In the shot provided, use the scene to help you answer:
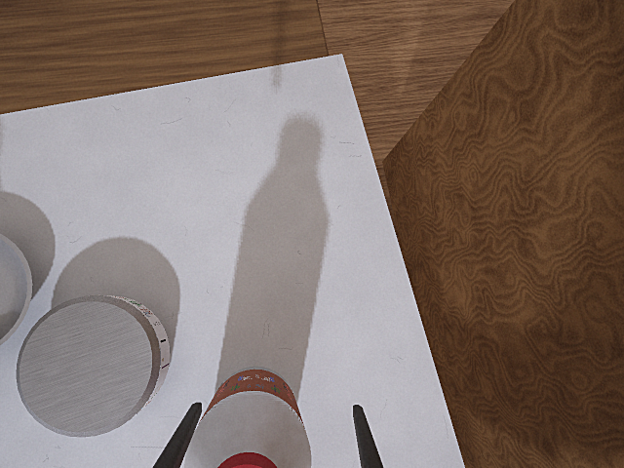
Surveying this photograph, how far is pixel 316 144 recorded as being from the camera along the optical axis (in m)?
0.329

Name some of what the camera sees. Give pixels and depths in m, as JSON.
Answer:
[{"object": "can", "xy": [92, 365], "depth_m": 0.251}, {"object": "bottle", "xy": [251, 425], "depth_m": 0.180}]

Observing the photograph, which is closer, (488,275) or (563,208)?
(563,208)

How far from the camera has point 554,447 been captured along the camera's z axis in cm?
62.7

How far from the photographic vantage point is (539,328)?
615 millimetres

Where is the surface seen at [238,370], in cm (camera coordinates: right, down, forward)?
(-5.3, 9.7, 29.3)

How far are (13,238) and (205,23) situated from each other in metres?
0.220

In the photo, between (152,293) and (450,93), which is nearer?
(152,293)

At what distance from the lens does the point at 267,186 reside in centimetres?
31.9

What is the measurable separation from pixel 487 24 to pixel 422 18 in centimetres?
21.5

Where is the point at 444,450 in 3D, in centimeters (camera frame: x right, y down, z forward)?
(9.7, 15.9, 30.0)

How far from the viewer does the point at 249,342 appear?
0.297 metres

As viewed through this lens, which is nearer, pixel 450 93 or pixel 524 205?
pixel 524 205

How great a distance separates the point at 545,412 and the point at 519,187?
0.351 metres

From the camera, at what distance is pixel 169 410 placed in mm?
284

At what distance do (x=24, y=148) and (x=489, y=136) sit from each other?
0.620 meters

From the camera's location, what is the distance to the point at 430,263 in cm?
96.6

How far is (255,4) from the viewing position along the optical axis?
0.345 metres
